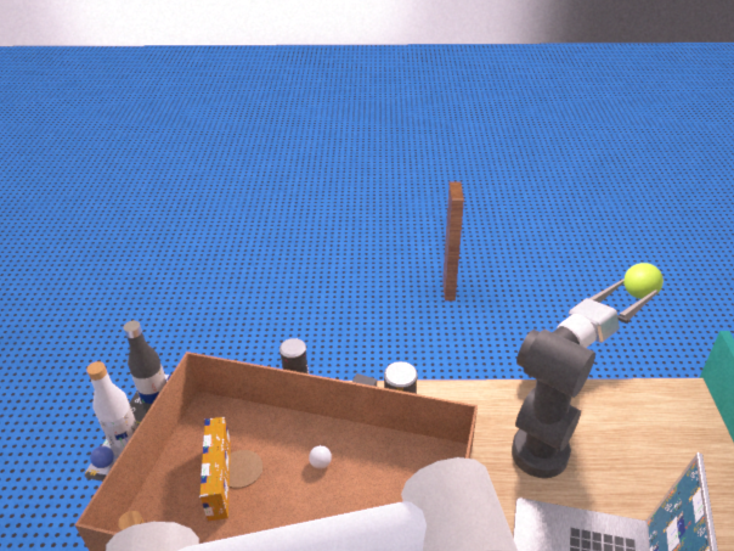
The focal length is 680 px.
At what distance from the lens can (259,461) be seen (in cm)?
133.1

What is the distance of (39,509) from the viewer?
2.29 meters

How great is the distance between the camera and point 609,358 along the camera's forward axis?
275.6 centimetres

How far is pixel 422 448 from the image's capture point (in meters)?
1.35

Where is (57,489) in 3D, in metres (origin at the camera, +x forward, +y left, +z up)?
(2.350, 1.055, -0.732)

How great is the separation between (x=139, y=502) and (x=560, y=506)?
77.9cm

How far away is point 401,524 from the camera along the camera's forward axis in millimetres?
660

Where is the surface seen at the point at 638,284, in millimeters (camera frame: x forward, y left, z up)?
(1500, -605, -20)

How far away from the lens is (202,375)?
143.8cm

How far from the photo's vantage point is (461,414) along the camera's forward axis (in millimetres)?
1303

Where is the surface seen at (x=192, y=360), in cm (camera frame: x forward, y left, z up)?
(141.5, 35.9, -17.7)

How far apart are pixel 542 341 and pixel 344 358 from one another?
172.0 centimetres

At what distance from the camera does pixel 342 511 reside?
1.25 meters

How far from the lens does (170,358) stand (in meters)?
2.82

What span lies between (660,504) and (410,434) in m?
0.48
